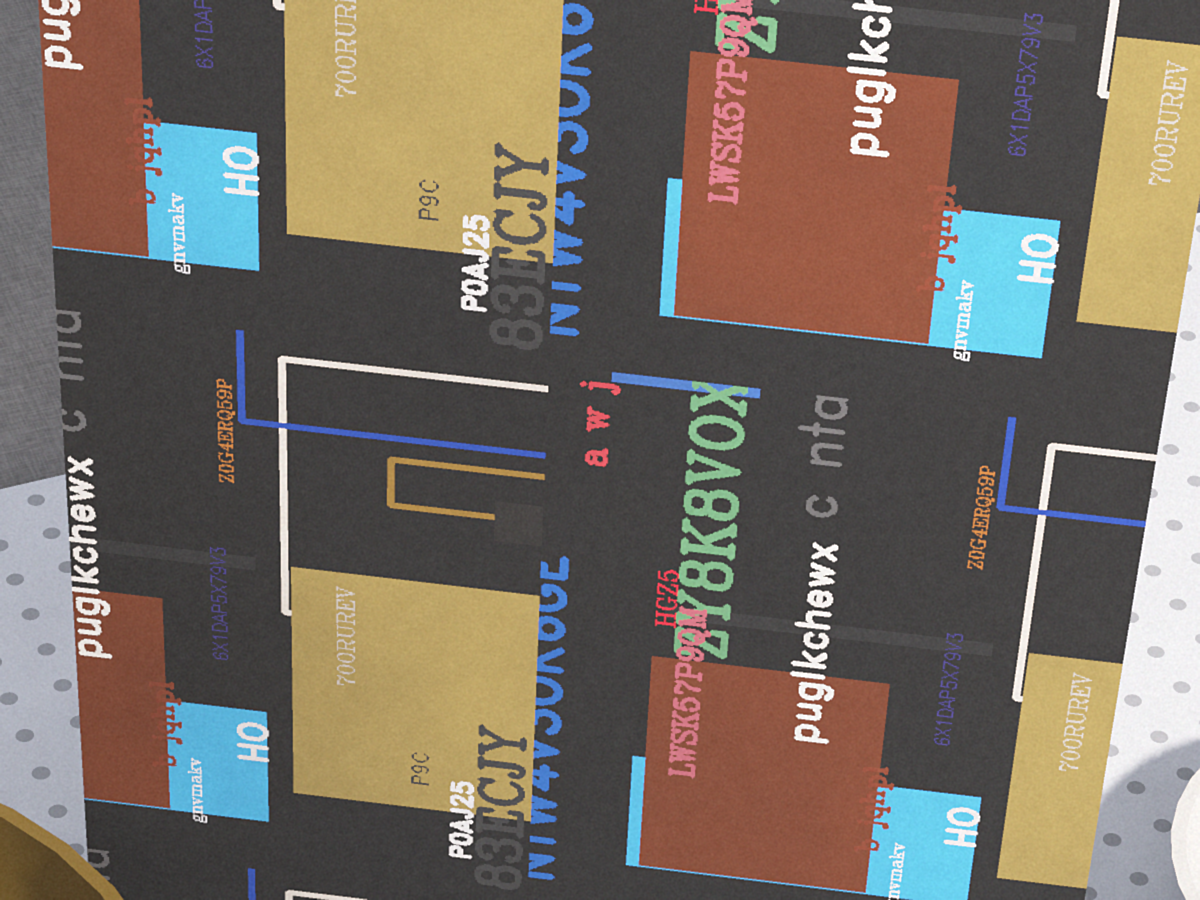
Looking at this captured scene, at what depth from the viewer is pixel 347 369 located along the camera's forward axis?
28.63 inches

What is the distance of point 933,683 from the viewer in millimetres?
756

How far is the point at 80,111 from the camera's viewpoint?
0.699 m

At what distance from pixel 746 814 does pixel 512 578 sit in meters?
0.069

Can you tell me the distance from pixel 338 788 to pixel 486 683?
42 millimetres

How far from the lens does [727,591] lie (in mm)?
749

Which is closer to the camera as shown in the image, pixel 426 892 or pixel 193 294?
pixel 193 294

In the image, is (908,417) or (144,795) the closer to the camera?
(908,417)

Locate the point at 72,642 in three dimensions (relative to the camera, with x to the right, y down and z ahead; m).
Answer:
(-0.114, 0.042, 0.916)

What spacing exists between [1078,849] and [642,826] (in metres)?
0.081

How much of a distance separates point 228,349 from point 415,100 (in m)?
0.065

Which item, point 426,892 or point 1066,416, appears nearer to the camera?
point 1066,416

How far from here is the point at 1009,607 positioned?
742mm

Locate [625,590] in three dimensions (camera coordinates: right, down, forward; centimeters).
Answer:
(0.5, 2.5, 75.2)

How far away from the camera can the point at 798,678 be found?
760 millimetres

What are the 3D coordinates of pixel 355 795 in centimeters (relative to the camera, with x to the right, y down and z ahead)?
(-4.6, 6.5, 79.4)

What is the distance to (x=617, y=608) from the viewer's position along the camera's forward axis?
2.476 ft

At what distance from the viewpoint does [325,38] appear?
683 mm

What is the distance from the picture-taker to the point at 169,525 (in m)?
0.756

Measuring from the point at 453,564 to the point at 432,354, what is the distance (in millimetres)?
48

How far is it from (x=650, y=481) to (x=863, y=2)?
10.8cm
